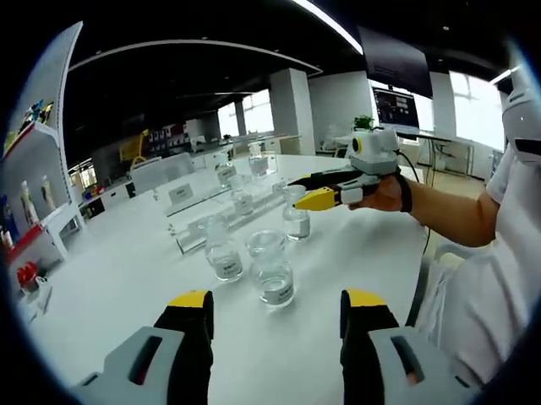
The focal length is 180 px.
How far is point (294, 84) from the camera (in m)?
3.59
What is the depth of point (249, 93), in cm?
493.7
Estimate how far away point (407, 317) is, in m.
0.13
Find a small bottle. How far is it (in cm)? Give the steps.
Position in the image: (243, 202)
Opposite edges: (236, 175), (246, 215)
Span in pixels = √((246 - 236)² + (215 - 175)²) = 41 px
True span ≈ 9.3 cm
Distance = focal length · true span / span in pixels = 180 · 9.3 / 41 = 40.8 cm
